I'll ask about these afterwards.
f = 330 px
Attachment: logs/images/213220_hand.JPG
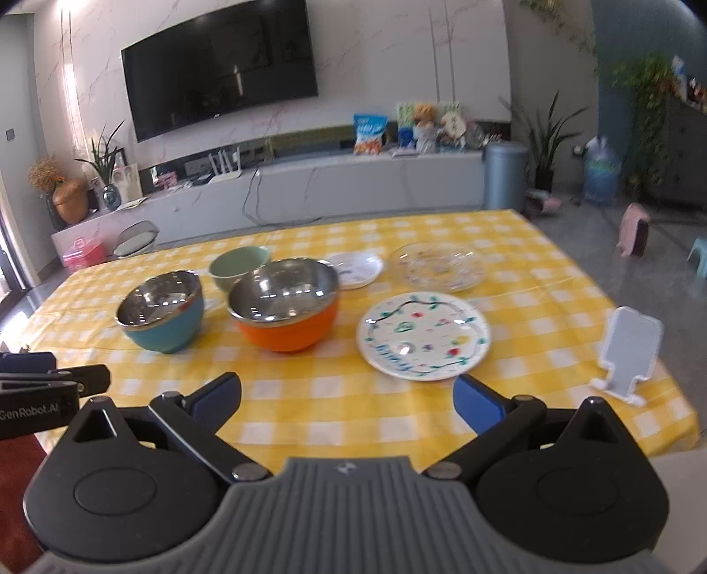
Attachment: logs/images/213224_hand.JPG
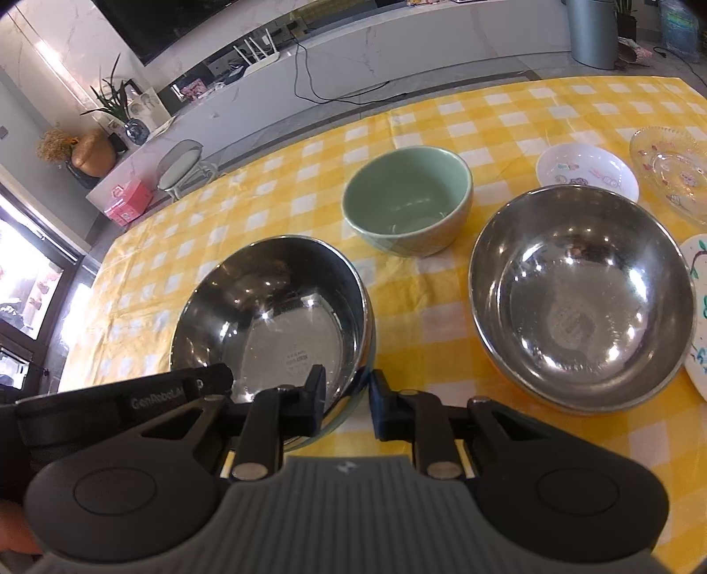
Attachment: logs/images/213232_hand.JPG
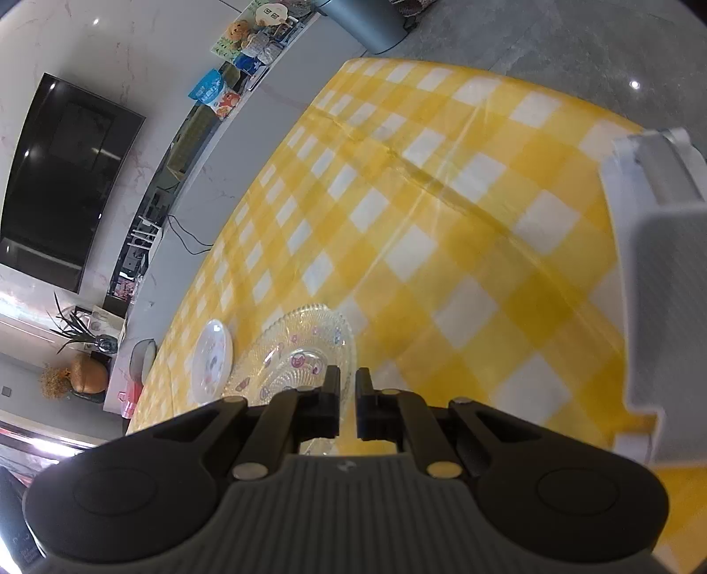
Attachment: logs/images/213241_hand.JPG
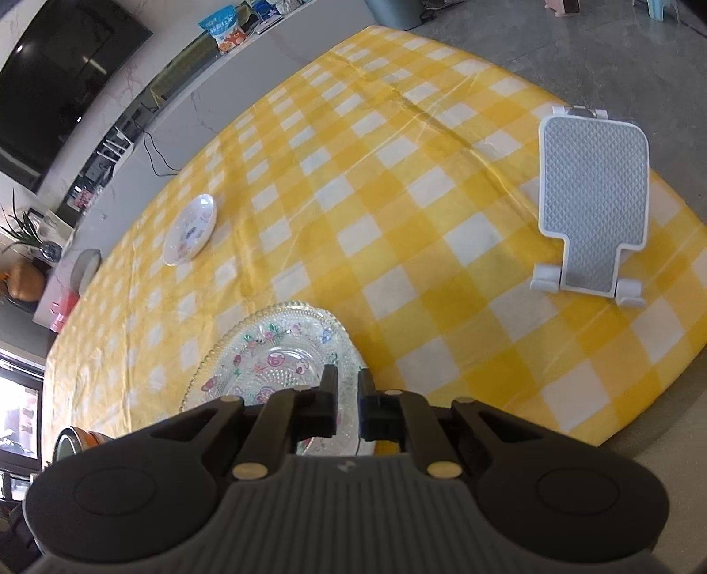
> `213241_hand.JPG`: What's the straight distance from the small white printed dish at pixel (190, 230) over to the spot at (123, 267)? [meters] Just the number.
0.220
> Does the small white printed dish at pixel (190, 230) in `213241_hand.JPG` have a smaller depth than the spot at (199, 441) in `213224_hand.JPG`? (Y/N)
N.
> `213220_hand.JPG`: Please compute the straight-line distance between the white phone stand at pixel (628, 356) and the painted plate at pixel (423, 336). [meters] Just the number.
0.233
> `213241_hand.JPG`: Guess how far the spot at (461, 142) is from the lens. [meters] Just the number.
0.227
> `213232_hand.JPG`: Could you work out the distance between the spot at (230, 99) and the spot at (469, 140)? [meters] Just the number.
1.602
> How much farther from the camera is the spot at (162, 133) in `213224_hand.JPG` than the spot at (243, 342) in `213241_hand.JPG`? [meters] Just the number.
1.262
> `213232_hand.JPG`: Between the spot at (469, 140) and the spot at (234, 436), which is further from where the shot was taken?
spot at (469, 140)
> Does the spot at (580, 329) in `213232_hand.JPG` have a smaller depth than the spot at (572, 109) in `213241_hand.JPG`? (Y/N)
Y.
